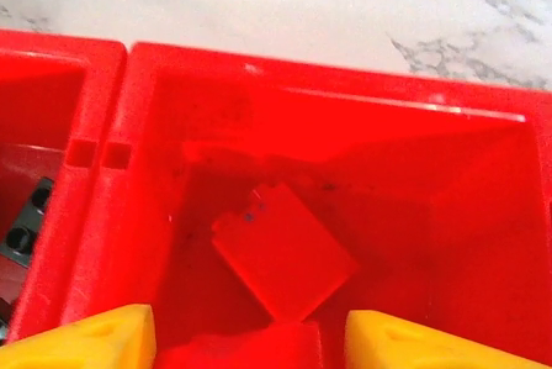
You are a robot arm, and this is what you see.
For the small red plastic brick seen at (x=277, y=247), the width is 3.8 cm.
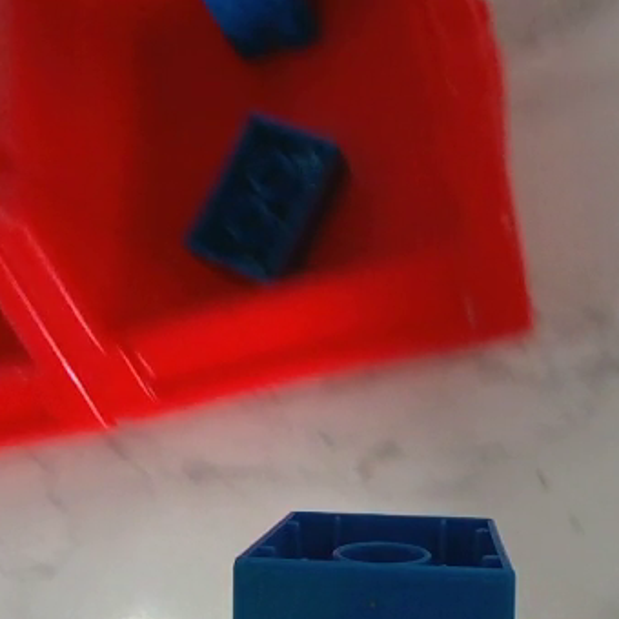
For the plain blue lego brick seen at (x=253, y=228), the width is 3.2 cm.
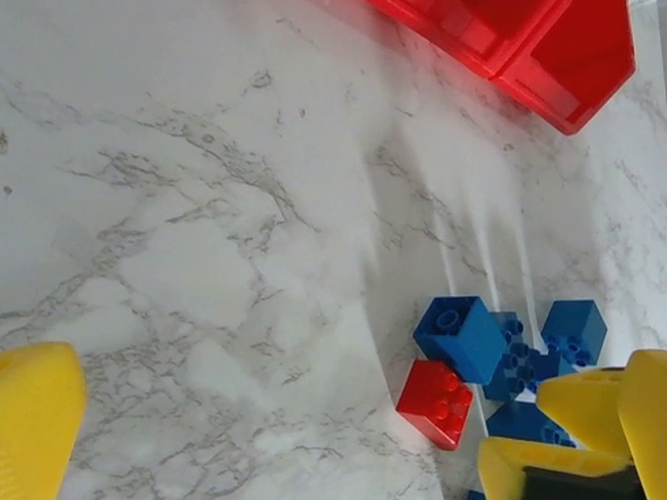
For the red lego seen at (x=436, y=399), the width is 3.7 cm.
